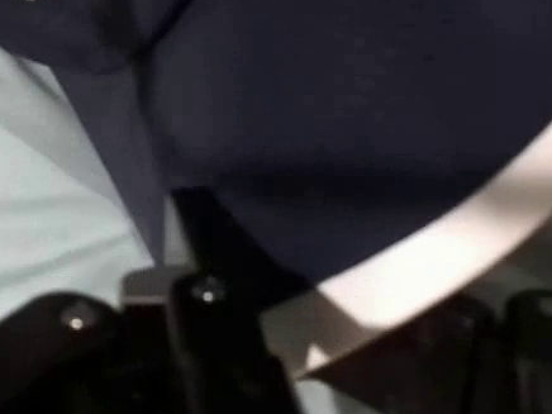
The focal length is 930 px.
Which is nearer to us in this shot, the point at 5,303 or the point at 358,271?
Answer: the point at 358,271
Which is nearer to us in this shot, the point at 205,166 or the point at 98,77?
Answer: the point at 205,166
How far does the point at 517,281 lie from the point of view of this shot (meters)? A rough figure will do.
Answer: 0.20 metres
Please report the distance between the lens and the point at 222,18. (in meters) A rough figure will do.
Answer: 0.18 metres
How far from the camera would you say the point at 109,133 is (meters)? A rough figure will do.
Answer: 0.21 metres
distance the point at 205,166 and the point at 5,303
(in meters) A rough figure will do.
Answer: 0.10 metres
